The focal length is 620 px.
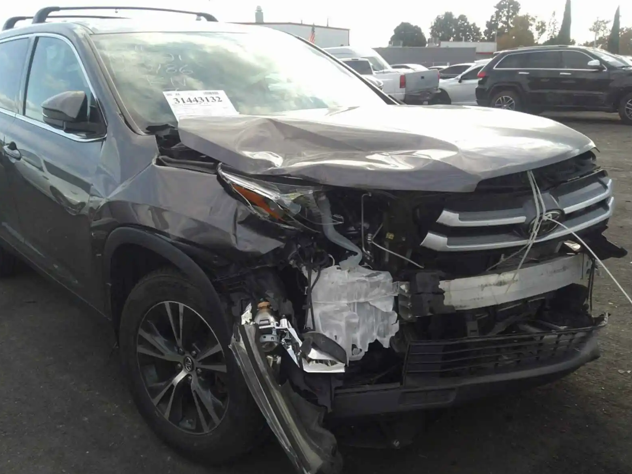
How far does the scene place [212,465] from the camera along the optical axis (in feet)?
8.62

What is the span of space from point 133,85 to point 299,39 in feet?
5.07

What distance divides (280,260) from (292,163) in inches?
14.2

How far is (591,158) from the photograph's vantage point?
9.21ft

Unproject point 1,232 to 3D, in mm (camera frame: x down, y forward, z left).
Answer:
(-29, 4286, 2195)

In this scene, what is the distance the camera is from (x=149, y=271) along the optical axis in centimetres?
288

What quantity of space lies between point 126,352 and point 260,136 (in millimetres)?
1200

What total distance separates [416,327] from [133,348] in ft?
4.27

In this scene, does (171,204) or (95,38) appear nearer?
(171,204)

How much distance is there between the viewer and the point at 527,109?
14.8m

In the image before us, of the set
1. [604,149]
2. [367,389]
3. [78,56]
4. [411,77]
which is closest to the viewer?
[367,389]

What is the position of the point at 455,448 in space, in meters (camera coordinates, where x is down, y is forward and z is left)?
(0.96, 2.80, -0.63)

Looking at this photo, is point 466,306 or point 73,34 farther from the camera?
point 73,34

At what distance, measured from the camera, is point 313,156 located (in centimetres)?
233

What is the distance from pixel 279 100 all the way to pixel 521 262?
1686mm

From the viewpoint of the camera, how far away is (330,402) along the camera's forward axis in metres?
2.15

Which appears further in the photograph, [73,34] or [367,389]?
[73,34]

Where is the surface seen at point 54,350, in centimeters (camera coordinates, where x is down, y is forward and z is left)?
(70, 378, 161)

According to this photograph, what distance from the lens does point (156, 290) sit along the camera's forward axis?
2.60 meters

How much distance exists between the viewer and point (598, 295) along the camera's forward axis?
14.3 ft

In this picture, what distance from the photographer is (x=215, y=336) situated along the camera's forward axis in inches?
94.1

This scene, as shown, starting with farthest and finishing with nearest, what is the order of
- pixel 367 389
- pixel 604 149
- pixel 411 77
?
pixel 411 77 > pixel 604 149 > pixel 367 389

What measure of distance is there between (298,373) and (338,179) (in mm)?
693
